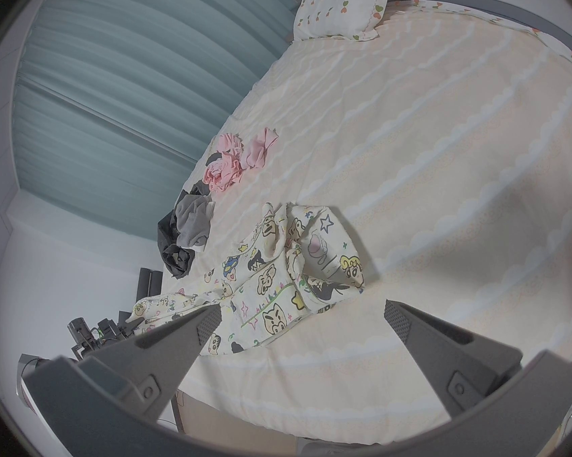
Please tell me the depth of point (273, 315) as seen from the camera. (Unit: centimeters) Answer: 21.8 centimeters or so.
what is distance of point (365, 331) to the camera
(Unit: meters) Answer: I'd say 0.159 meters.
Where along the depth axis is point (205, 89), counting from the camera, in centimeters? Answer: 105.5 centimeters.
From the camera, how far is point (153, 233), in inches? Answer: Somewhere near 86.0 inches.
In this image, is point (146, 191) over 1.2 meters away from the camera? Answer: yep
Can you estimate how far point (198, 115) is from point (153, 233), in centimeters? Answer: The distance is about 182.7 centimeters.
